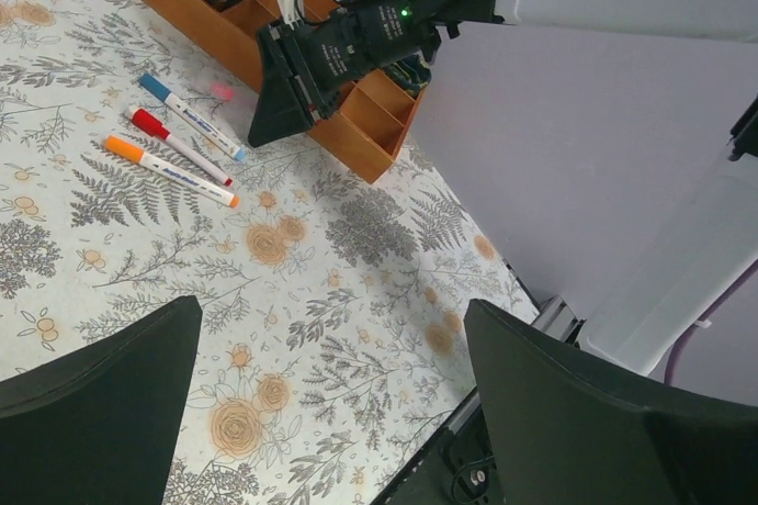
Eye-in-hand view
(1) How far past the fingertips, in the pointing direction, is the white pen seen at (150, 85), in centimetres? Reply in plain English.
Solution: Depth-wise, along the approach, the white pen seen at (150, 85) lies in front of the fingers by 33.9 centimetres.
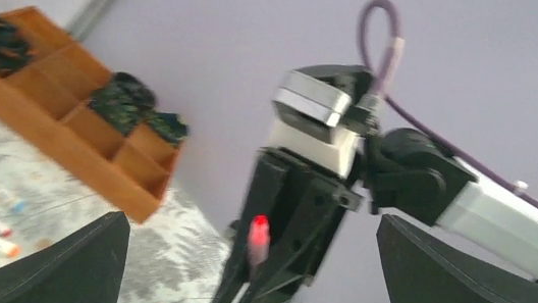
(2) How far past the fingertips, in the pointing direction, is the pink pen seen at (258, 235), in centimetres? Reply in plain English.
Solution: Depth-wise, along the approach, the pink pen seen at (258, 235) lies in front of the fingers by 6.3 centimetres.
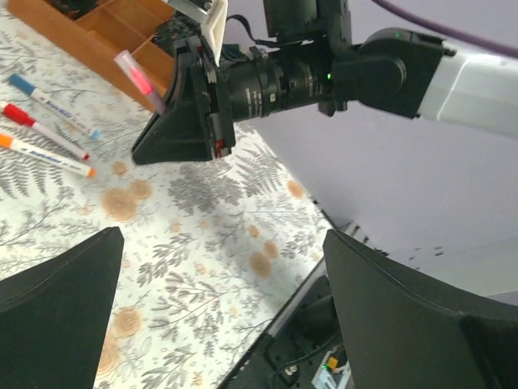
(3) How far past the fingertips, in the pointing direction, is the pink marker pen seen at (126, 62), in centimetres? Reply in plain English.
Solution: Depth-wise, along the approach, the pink marker pen seen at (126, 62) lies in front of the fingers by 20.1 centimetres.
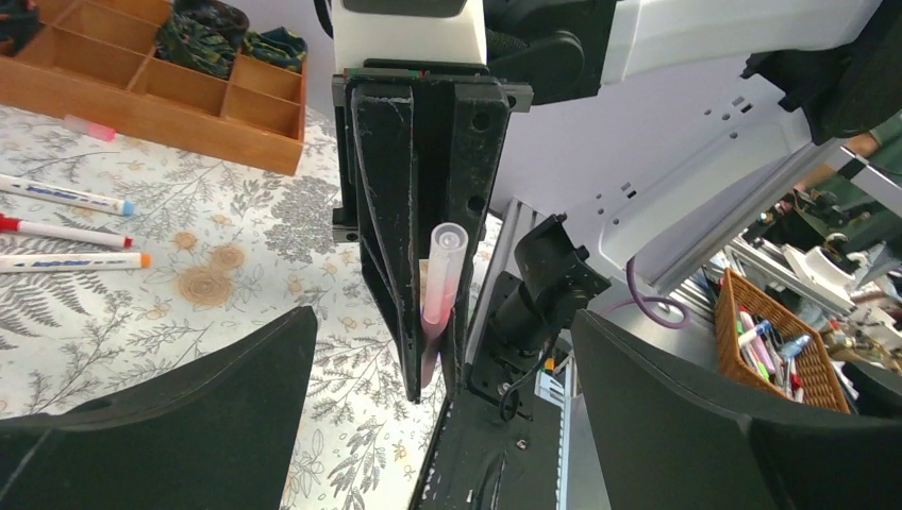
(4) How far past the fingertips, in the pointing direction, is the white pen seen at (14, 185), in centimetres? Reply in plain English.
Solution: Depth-wise, along the approach, the white pen seen at (14, 185) lies in front of the fingers by 20.0 centimetres.
